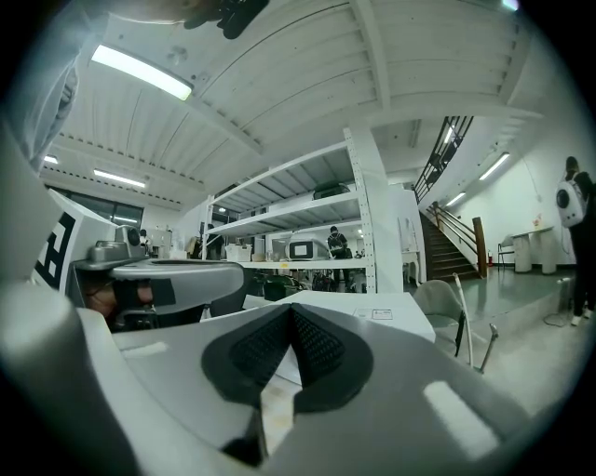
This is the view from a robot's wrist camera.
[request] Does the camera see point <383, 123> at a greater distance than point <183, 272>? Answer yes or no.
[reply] Yes.
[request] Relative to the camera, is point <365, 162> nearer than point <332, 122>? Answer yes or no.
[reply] Yes.
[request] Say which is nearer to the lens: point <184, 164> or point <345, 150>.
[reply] Point <345, 150>.
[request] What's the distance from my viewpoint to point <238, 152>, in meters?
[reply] 2.18 m.
